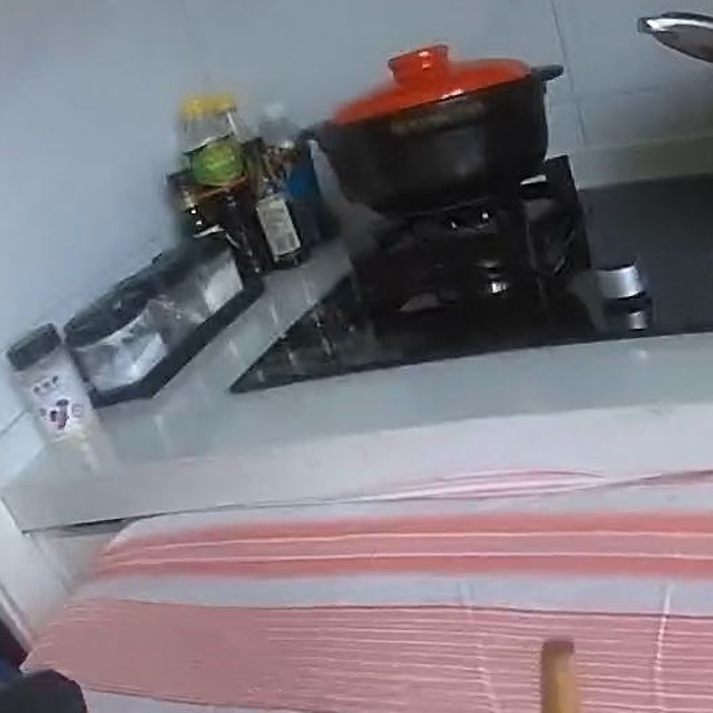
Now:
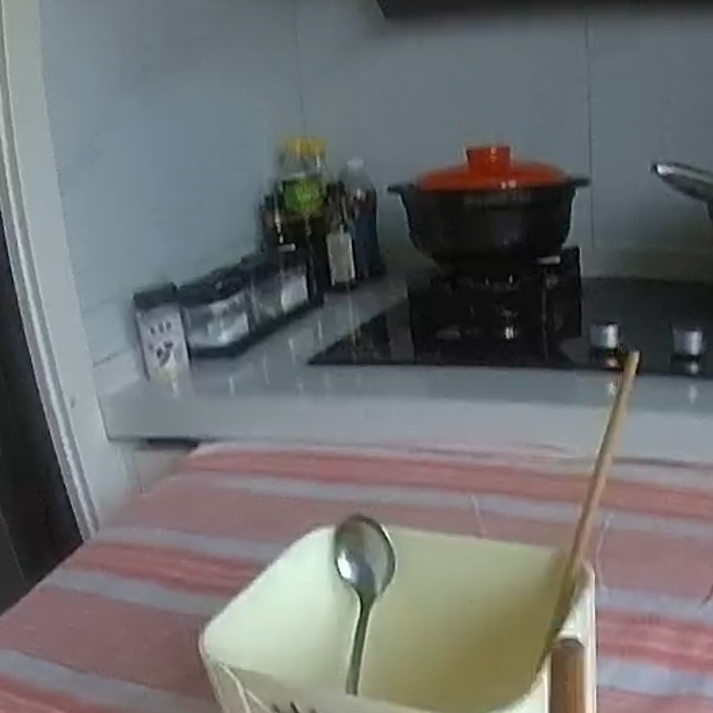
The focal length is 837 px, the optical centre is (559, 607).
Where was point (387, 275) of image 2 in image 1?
[338, 235]
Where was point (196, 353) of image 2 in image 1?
[105, 400]
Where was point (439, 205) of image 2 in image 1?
[366, 141]
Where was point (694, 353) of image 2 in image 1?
out of view
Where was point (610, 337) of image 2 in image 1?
[629, 283]
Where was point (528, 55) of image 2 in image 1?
out of view
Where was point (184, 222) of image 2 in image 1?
[66, 236]
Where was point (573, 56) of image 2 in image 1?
out of view
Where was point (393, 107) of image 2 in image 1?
[306, 33]
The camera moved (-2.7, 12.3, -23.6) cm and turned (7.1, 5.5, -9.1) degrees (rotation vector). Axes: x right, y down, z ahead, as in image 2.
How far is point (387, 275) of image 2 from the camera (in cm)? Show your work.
Same point in image 1: (338, 235)
Lens distortion: too large to triangulate
Depth: about 123.0 cm
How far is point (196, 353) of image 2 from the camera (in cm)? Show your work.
Same point in image 1: (105, 400)
Lens distortion: too large to triangulate
Depth: about 91.8 cm
